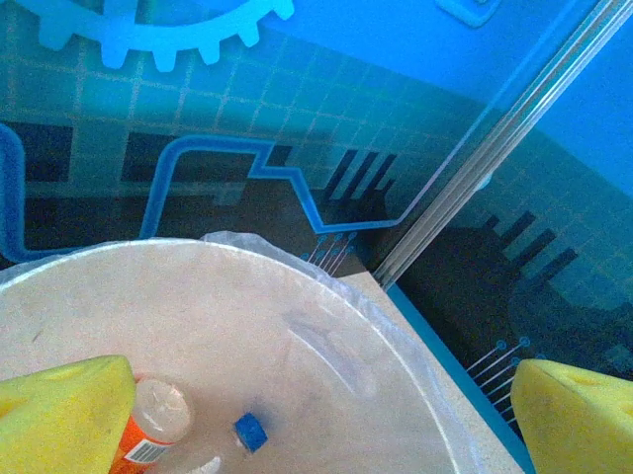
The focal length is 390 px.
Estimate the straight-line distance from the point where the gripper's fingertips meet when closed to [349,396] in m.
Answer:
0.213

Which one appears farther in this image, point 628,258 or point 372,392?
point 628,258

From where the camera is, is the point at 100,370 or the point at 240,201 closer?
the point at 100,370

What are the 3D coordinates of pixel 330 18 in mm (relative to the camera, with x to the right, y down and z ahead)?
(13, -194, 339)

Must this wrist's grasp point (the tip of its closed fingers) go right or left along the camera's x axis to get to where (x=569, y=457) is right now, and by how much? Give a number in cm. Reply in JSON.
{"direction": "right", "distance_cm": 4.7}

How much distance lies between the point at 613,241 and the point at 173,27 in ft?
2.105

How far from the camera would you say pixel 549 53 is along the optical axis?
1.879 feet

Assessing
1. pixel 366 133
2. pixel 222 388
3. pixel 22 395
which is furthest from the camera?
pixel 366 133

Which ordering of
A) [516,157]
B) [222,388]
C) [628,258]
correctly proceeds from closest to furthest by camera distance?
1. [222,388]
2. [628,258]
3. [516,157]

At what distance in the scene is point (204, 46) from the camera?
29.8cm

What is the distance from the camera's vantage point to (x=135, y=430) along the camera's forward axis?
291 millimetres

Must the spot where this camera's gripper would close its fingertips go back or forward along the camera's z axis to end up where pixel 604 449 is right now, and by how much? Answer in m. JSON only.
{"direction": "back", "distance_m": 0.028}

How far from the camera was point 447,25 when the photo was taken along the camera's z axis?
42.0 centimetres

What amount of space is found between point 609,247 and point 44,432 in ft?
2.316

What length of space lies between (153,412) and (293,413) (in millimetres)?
114

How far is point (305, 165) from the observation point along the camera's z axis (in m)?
0.468

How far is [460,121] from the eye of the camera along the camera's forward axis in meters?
0.586

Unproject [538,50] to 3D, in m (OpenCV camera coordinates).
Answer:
(0.323, -0.270, 0.553)

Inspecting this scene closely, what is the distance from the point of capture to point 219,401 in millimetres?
343

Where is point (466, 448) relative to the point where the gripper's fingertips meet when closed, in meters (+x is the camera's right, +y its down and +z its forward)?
(0.086, 0.089, 0.128)

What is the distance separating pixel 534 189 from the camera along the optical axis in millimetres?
642

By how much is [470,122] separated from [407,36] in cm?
24.9

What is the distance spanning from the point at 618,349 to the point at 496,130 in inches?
15.34

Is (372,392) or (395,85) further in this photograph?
(395,85)

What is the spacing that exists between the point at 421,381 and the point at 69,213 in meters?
0.321

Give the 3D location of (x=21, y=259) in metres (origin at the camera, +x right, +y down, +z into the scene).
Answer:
(-0.267, 0.021, 0.344)

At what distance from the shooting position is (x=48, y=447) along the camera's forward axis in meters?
0.067
